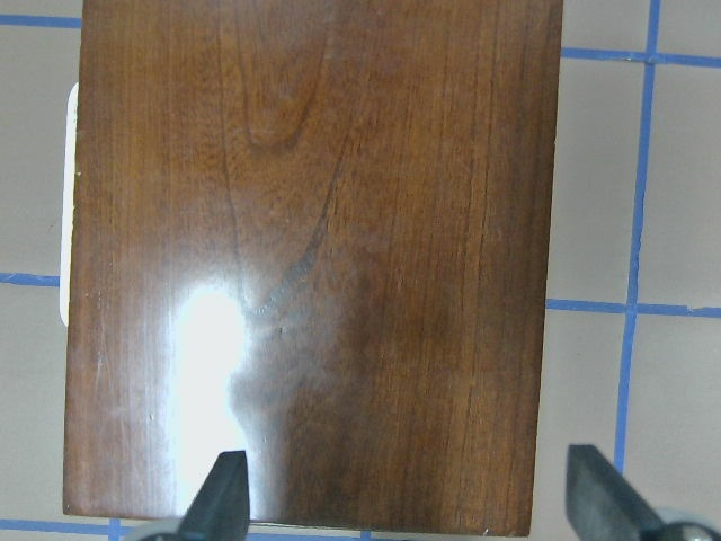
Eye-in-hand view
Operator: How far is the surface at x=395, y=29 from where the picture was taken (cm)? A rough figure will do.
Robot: about 28 cm
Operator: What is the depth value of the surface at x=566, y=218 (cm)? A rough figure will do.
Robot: about 50 cm
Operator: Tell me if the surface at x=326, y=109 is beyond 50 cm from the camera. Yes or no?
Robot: no
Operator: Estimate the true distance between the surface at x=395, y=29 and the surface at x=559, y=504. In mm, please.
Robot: about 458 mm
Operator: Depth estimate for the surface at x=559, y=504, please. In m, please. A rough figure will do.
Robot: about 0.51 m
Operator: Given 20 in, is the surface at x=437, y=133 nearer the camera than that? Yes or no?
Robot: yes
